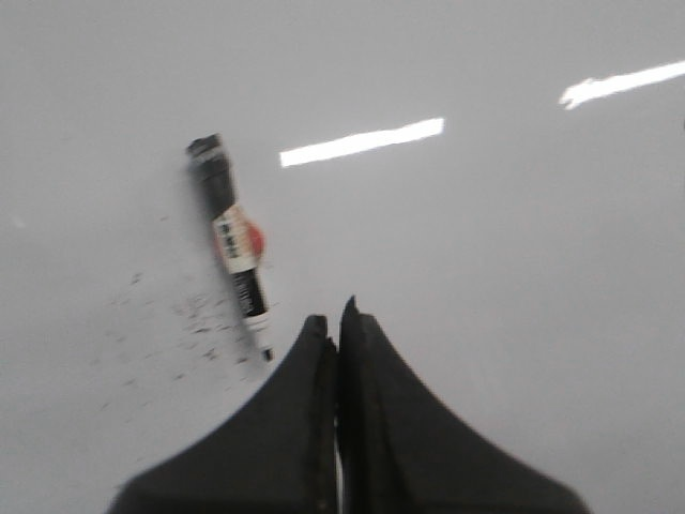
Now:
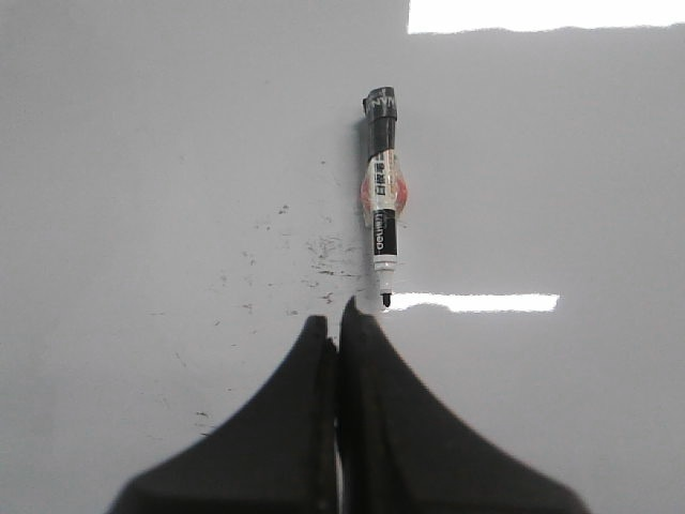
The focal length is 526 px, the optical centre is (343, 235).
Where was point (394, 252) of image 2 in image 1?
[264, 310]
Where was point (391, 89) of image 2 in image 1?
[216, 137]
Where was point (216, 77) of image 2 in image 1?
[9, 148]
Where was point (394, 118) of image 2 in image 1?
[227, 169]
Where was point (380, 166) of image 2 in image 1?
[226, 227]
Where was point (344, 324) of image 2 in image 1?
on the gripper
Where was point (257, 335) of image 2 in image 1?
[149, 406]
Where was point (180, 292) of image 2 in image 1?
[55, 389]
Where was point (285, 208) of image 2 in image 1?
[137, 276]
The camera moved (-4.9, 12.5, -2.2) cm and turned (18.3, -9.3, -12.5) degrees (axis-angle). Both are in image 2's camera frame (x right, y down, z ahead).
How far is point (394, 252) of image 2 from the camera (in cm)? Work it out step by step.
Match in image 1: (264, 310)
Lens distortion: small
Corrected for the turn = (264, 310) rotated by (-18.3, 9.3, 12.5) degrees = (312, 481)
Parallax in y = 481 − 252 = 229 px
Pixels from centre = 481 − 235 = 246 px
Depth = (focal length × move down − pixels from centre × move ahead) ÷ parallax = (526 × 12.5 − 246 × (-2.2)) ÷ 229 = (6575 − (-541.2)) ÷ 229 = 7116.2 ÷ 229 = 31.1 cm
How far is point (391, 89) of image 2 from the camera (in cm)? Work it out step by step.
Match in image 1: (216, 137)
Lens distortion: small
Corrected for the turn = (216, 137) rotated by (-18.3, 9.3, 12.5) degrees = (310, 291)
Parallax in y = 291 − 89 = 202 px
Pixels from centre = 291 − 235 = 56 px
Depth = (focal length × move down − pixels from centre × move ahead) ÷ parallax = (526 × 12.5 − 56 × (-2.2)) ÷ 202 = (6575 − (-123.2)) ÷ 202 = 6698.2 ÷ 202 = 33.2 cm
